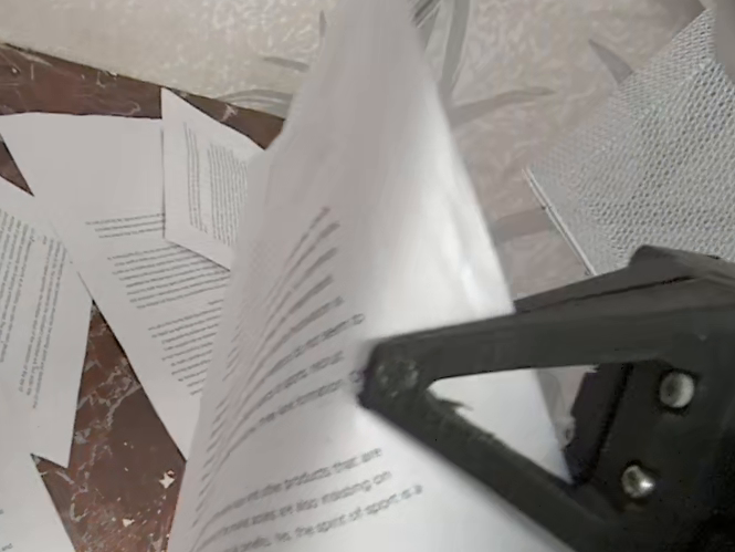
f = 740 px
Query: Determine whether the spot at pixel 62,389 or the spot at pixel 70,101 is closer to the camera.
Result: spot at pixel 62,389
Query: Determine whether the spot at pixel 408,439 or the spot at pixel 167,305 is closer to the camera.
Result: spot at pixel 408,439
Query: please estimate depth for the spot at pixel 305,483
Give it in cm.
Result: 19.7
Query: Compute the norm of the vector from the spot at pixel 439,194 to the spot at pixel 408,439. Give it in cm.
Result: 5.7
Query: Can you estimate how far the spot at pixel 479,374 is from the spot at pixel 62,389? Give it in cm.
Result: 34.4
Query: Where along the depth axis is the spot at pixel 479,374, counting from the camera? Give it in cm.
Result: 20.1
Query: Guess how far the spot at pixel 439,194 is from the lens. Give it in cm.
Result: 19.8
